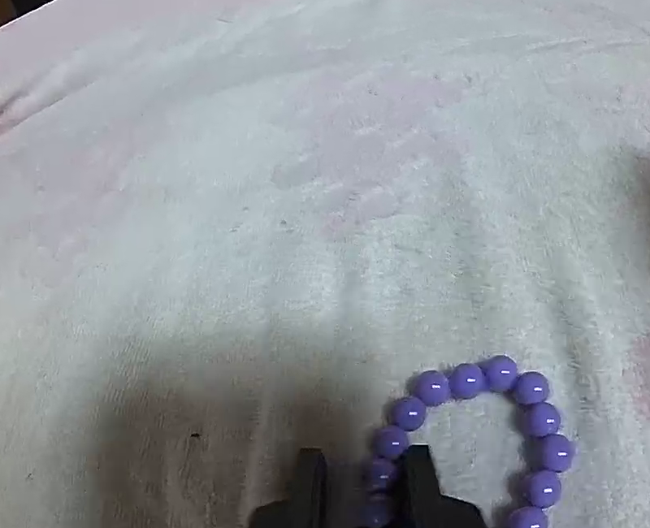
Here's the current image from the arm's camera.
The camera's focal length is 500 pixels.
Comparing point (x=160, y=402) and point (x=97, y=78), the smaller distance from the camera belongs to point (x=160, y=402).
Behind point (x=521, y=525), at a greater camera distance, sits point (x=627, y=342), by 28 millimeters.
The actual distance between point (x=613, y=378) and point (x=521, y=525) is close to 50 millimeters.
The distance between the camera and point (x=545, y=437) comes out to 108 millimeters.
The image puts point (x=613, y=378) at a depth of 116 millimeters.
